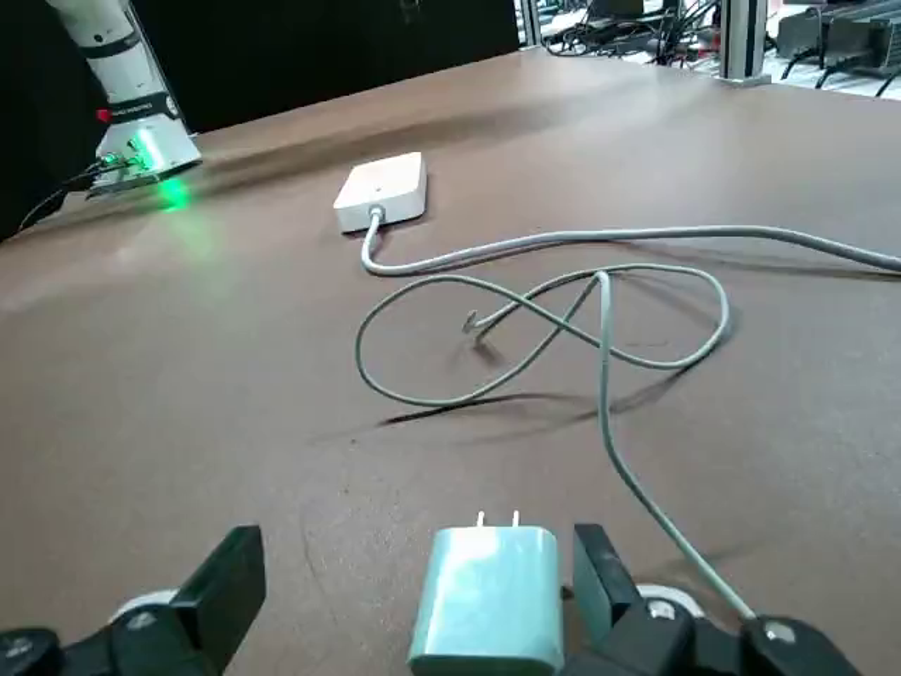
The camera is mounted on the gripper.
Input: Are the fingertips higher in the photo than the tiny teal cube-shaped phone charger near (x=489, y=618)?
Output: Yes.
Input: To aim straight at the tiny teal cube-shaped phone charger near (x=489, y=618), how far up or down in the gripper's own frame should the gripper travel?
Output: Down: 2.4 cm.
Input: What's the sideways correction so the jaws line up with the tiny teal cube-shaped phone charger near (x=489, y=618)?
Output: Right: 1.9 cm.
